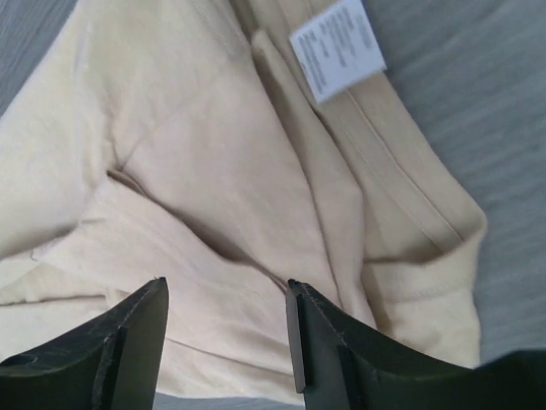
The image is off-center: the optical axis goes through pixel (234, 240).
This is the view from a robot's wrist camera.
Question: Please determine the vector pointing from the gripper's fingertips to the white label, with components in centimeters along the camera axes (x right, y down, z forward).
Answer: (4.2, -9.3, 0.5)

